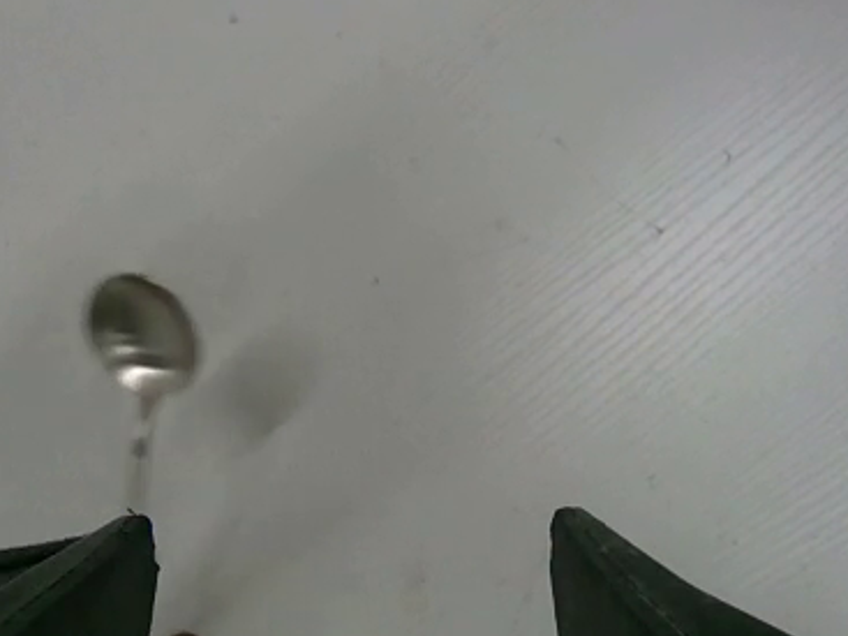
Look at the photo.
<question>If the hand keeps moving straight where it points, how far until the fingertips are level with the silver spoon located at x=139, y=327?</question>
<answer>172 mm from the fingertips.</answer>
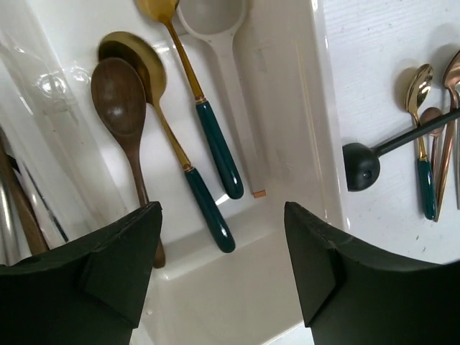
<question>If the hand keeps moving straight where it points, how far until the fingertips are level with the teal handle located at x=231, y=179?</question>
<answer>57 mm from the fingertips.</answer>
